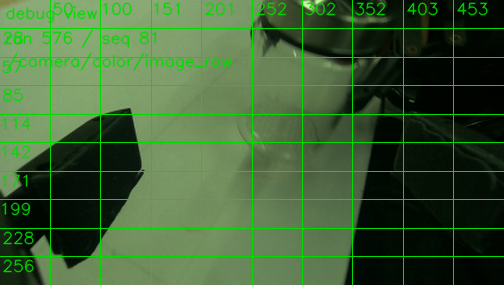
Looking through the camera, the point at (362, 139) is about 30 cm away.
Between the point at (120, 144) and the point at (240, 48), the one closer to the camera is the point at (120, 144).
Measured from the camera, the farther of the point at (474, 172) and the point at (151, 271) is the point at (151, 271).
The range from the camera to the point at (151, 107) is 28 cm.
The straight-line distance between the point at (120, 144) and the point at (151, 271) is 14 cm.
